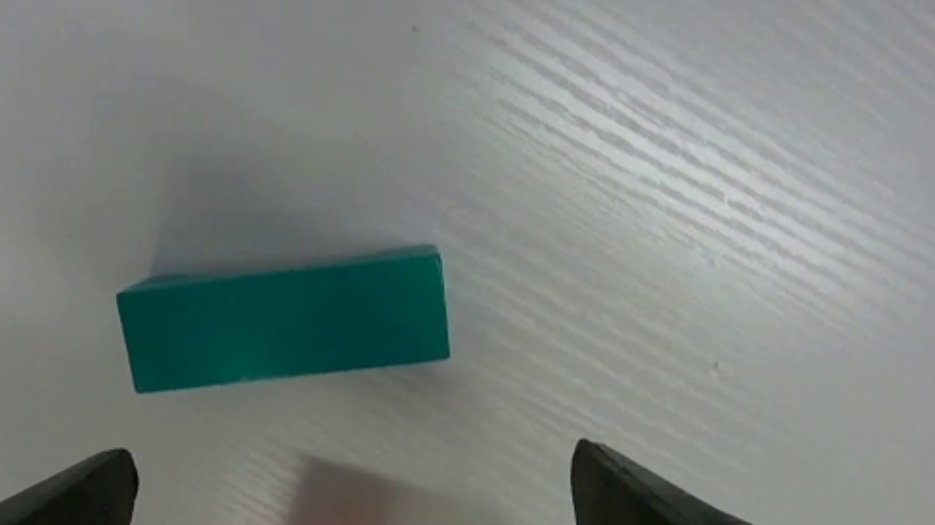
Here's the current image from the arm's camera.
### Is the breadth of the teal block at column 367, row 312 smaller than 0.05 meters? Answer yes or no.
Yes

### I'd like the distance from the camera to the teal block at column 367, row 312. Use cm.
About 17.4 centimeters

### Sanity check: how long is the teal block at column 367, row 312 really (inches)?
About 2.9 inches

